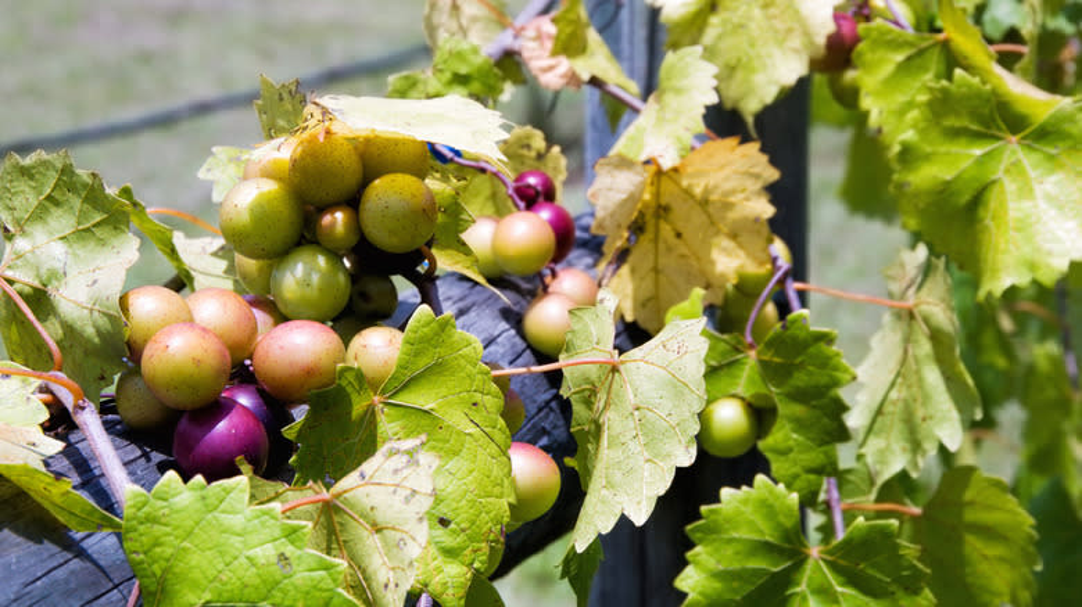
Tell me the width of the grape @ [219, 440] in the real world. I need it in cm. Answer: 2.1 cm
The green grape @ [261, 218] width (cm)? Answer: 2.1 cm
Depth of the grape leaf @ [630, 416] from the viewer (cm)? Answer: 37.7 cm
